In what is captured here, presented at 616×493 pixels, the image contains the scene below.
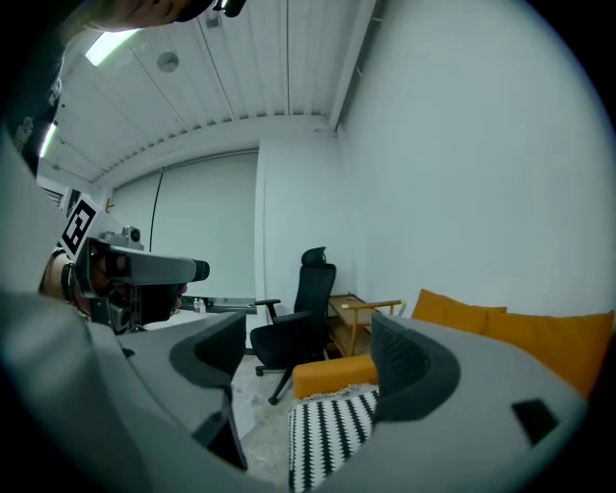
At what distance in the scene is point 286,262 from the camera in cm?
141.5

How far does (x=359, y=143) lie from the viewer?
3.966 ft

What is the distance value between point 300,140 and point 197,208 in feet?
5.166

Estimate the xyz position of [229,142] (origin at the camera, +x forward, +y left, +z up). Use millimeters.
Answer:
(1521, 985, 1320)

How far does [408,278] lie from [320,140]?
1.800 m

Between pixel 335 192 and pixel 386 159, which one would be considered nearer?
pixel 386 159

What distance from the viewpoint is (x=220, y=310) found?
1.575 metres

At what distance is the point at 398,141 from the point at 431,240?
2.067 ft

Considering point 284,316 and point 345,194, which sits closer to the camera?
point 284,316

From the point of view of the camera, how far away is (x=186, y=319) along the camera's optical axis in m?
1.317

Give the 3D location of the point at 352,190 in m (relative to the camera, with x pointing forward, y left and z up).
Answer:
(1.423, -0.486, 0.564)

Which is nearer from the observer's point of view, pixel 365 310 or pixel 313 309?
pixel 365 310

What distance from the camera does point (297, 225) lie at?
1458 millimetres

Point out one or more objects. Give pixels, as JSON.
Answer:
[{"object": "throw", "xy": [328, 439]}]

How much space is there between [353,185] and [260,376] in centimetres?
202.5

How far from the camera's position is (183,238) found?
154.6 cm

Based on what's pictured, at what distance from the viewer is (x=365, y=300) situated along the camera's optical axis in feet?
3.896

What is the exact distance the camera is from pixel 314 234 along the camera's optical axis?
4.762 ft
